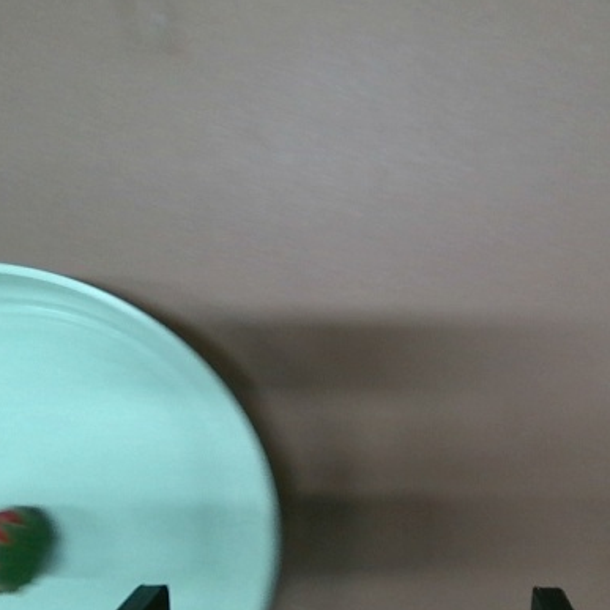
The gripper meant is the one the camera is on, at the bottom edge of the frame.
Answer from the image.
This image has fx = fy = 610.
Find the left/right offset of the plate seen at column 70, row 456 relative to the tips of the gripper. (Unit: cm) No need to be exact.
left: 12 centimeters
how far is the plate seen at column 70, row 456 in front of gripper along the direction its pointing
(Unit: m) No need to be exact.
0.08 meters
